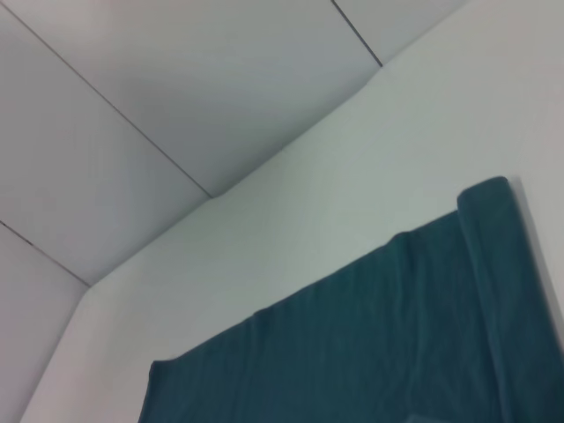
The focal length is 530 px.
Query: Need depth of the surface at (137, 83) from the camera.
Result: ~875 mm
Query: How far off is the surface at (111, 137) from whoever took this picture?
Result: ~941 mm
Query: Pick the nearer of the surface at (101, 271) and the surface at (505, 316).
Result: the surface at (505, 316)
Query: How far away does the surface at (46, 181) sit from the point where this was shot?
Result: ~1011 mm
Query: Check whether the distance from the camera to the surface at (397, 85) exceeds 400 mm.
Result: yes
Query: What distance separates the surface at (48, 350) from the camera?
Result: ~1046 mm
Query: Find the real distance, not the image one, between the surface at (48, 350) and the surface at (111, 137).
Result: ~441 mm
